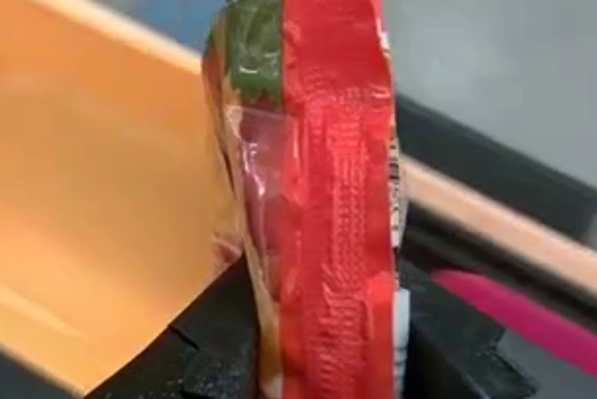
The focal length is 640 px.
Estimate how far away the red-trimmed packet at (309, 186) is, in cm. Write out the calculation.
Real span ≈ 1.9 cm
Edge pixels: (234, 196), (400, 175)
Apparent span = sqrt((400 - 234)^2 + (196 - 175)^2) = 167 px
Depth = focal length * real span / apparent span = 640 * 1.9 / 167 = 7.3 cm
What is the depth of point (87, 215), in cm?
33.0
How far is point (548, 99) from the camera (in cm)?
120.0
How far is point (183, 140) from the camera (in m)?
0.337
